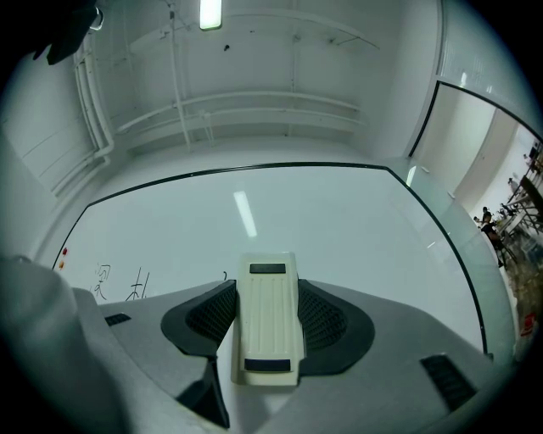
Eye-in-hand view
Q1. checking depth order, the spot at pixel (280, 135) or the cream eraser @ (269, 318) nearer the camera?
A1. the cream eraser @ (269, 318)

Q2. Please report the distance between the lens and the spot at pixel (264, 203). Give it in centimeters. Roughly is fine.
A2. 21 centimeters

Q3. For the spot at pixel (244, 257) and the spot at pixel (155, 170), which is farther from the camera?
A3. the spot at pixel (155, 170)

